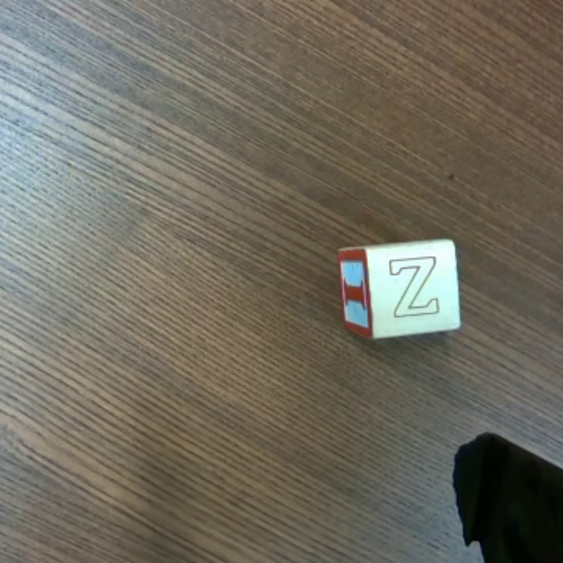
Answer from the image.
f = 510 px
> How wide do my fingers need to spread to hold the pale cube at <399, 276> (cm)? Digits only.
3.7
